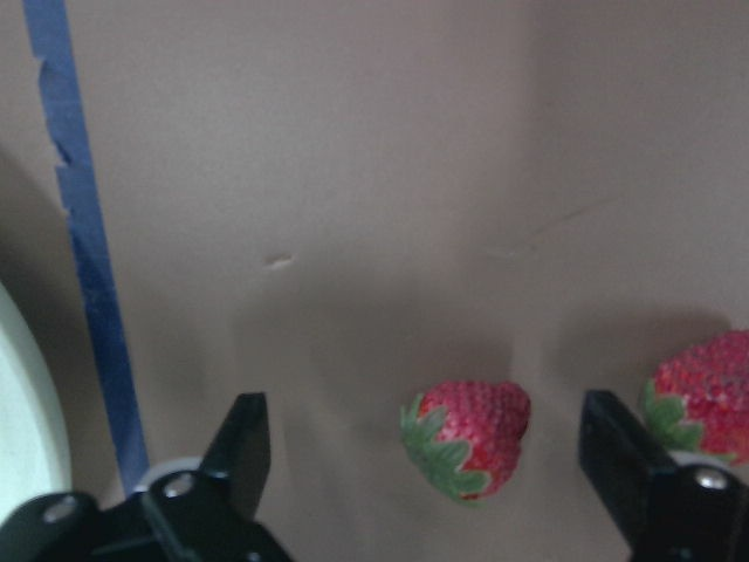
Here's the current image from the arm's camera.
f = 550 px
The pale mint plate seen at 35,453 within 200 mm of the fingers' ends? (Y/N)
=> Y
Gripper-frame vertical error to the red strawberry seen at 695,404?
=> Looks like 12 mm up.
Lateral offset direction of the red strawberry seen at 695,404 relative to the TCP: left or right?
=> I'd say right.
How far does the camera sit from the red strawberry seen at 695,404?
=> It's 135 mm away.
